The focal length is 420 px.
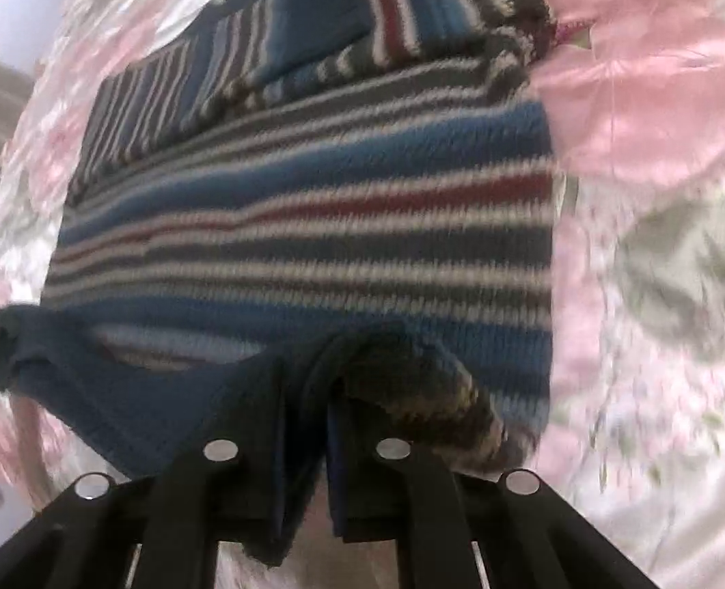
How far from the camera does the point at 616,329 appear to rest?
14.8 centimetres

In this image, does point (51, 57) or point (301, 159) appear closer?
point (301, 159)

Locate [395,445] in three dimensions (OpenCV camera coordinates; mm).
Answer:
(7, 31, 83)

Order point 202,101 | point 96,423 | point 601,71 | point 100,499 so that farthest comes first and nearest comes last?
point 202,101 → point 96,423 → point 601,71 → point 100,499

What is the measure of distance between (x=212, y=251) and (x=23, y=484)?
0.49 metres

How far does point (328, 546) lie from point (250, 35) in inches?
15.80

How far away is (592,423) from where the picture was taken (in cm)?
14.7

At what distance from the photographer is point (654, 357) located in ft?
0.45

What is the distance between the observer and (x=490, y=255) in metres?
0.18

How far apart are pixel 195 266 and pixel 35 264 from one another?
0.36 meters

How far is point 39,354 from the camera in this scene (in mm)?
240

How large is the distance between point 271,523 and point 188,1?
0.59 m

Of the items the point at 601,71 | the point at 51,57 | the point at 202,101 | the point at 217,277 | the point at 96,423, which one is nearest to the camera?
the point at 601,71

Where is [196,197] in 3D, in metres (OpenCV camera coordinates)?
(-0.128, -0.075, 0.302)

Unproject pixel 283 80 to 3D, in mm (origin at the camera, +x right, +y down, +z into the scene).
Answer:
(-56, -160, 282)

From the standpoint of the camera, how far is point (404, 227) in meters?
0.20

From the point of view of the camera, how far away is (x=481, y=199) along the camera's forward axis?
18.4 centimetres

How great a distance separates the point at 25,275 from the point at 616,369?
65.6cm

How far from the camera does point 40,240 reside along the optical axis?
457 millimetres

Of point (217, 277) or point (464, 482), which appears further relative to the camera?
point (217, 277)

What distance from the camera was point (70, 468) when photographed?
328 mm

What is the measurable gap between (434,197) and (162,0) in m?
0.57

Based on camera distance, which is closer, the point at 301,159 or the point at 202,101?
the point at 301,159
